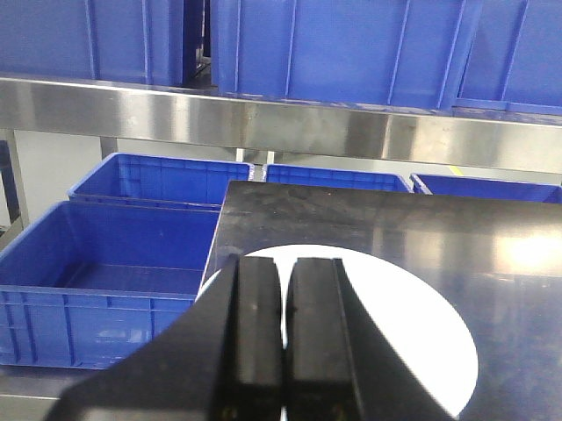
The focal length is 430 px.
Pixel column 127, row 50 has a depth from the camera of 525 mm.
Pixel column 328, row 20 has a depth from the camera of 526 mm.
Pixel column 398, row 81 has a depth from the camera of 550 mm.
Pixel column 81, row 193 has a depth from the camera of 1063 mm.
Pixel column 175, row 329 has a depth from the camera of 81 mm.
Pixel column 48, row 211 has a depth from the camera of 949 mm.
